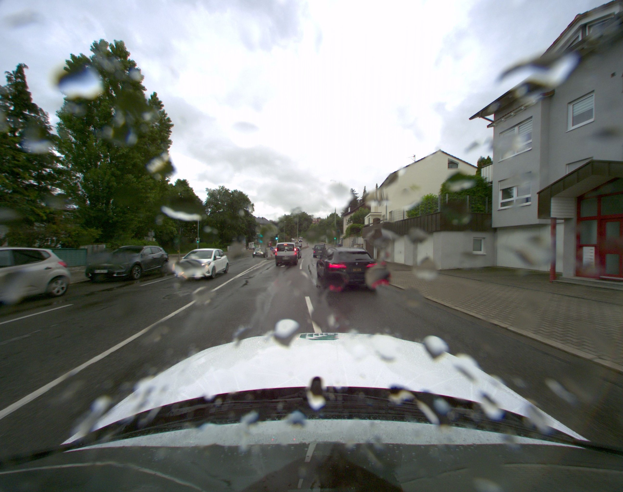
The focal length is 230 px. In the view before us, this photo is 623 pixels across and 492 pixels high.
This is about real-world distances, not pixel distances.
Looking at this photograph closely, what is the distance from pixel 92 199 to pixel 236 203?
4762 cm

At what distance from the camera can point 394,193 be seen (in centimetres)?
2641

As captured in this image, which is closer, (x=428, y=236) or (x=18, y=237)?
(x=18, y=237)

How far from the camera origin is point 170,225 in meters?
23.6

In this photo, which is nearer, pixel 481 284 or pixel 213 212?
pixel 481 284

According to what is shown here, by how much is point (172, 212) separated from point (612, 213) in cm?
3021

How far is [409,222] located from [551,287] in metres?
9.67

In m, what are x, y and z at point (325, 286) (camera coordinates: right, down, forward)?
(0.32, 1.32, 7.48)

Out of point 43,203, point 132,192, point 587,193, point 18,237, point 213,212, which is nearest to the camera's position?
point 587,193

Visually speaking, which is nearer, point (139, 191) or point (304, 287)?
point (304, 287)

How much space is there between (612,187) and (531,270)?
4.90 meters

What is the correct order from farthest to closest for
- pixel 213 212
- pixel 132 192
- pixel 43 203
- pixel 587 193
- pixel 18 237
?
pixel 213 212, pixel 132 192, pixel 43 203, pixel 18 237, pixel 587 193

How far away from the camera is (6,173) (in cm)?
1104

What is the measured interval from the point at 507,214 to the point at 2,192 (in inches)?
957

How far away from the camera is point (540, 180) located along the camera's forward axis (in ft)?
37.8

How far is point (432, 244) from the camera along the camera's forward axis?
15.2m

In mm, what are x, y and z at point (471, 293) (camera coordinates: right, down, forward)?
(4655, 1445, 6989)

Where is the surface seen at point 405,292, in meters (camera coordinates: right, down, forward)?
(2.86, 1.50, 7.45)

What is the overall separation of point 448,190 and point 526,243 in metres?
5.09

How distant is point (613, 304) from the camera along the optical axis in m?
5.47

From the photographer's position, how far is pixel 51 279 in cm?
719

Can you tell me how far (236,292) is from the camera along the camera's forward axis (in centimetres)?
790

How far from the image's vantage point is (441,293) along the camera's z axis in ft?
22.7
